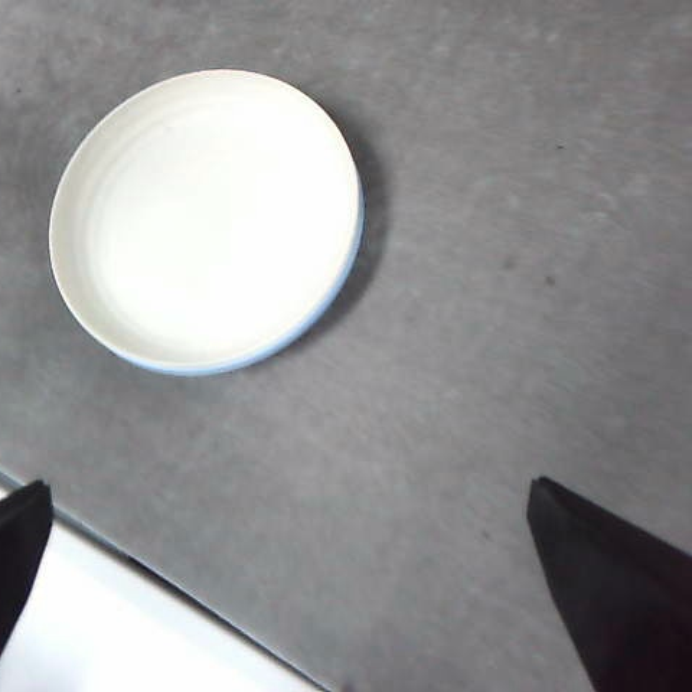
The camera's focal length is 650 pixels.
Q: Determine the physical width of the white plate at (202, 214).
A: 7.9 inches.
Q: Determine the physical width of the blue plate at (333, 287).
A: 7.9 inches.
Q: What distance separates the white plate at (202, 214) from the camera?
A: 17.0 inches.
